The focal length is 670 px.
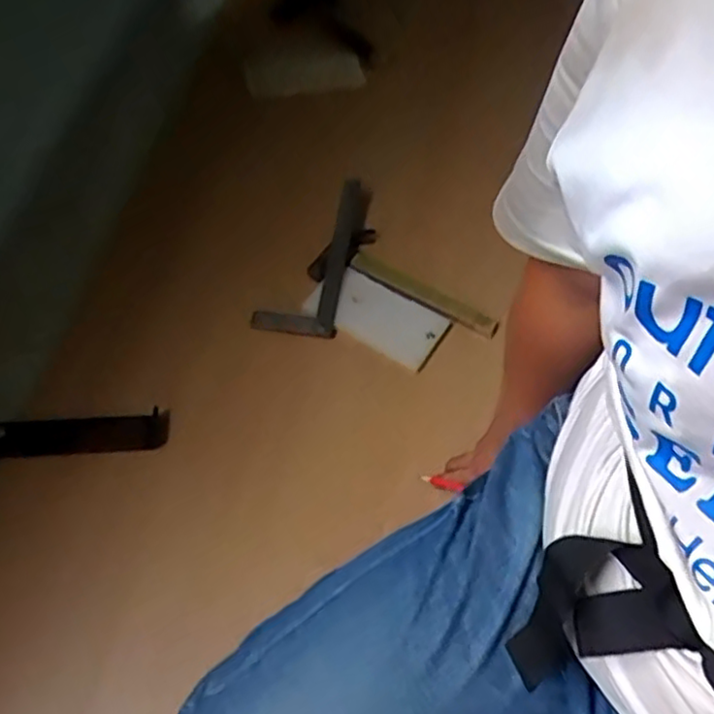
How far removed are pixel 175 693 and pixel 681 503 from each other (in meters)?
0.815

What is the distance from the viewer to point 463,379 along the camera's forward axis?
1035mm

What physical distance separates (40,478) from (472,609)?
2.230ft

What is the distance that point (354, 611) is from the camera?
46.7 cm

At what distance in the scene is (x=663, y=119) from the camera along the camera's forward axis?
0.275 m

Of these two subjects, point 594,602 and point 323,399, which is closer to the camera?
point 594,602

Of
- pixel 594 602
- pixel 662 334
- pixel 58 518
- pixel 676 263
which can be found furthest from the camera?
pixel 58 518

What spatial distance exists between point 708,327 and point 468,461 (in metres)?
0.613

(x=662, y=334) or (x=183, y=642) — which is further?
(x=183, y=642)

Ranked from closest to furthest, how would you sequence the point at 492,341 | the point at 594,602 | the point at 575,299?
the point at 594,602 < the point at 575,299 < the point at 492,341

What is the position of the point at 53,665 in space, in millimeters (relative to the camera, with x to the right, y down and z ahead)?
(-408, 415, 905)

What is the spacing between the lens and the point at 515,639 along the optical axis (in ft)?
1.448

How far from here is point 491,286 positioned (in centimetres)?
124.2

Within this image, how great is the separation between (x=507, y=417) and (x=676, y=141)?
508 mm

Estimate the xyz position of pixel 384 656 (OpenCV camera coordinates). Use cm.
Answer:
(1.8, 19.6, 44.0)

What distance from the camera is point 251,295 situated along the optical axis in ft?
5.062

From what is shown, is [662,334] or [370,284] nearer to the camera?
[662,334]

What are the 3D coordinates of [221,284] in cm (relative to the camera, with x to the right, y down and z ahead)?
(-28.6, -15.3, 142.2)

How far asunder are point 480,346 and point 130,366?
0.651 meters

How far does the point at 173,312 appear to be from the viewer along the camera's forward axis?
4.236 ft

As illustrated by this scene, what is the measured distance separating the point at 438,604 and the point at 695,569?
194mm

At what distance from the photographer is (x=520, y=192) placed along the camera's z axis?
447 millimetres

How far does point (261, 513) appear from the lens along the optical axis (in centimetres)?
95.9
